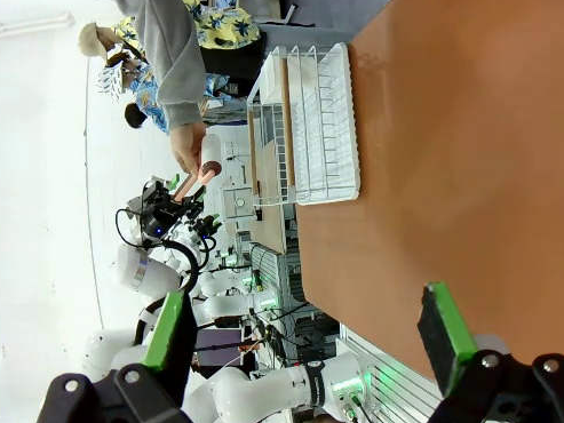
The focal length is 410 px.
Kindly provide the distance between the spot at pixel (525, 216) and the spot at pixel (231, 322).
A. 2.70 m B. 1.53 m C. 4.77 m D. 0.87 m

A

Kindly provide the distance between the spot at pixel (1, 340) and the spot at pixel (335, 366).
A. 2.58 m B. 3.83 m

B

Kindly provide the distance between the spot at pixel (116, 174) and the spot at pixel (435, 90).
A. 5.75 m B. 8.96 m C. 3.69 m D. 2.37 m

C

